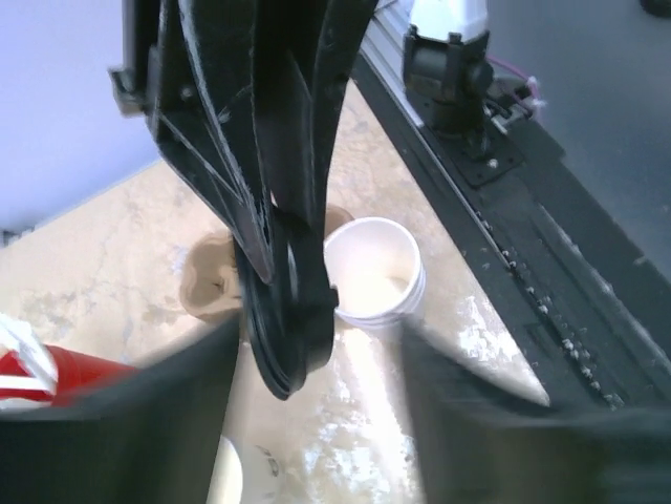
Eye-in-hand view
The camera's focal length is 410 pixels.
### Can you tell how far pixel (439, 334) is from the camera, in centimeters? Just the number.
43.6

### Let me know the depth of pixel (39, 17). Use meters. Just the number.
0.530

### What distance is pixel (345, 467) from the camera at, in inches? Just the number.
16.0

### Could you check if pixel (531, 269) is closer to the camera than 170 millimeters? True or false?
False

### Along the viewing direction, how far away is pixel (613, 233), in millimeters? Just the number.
418

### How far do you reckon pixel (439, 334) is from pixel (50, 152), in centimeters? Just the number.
69.1

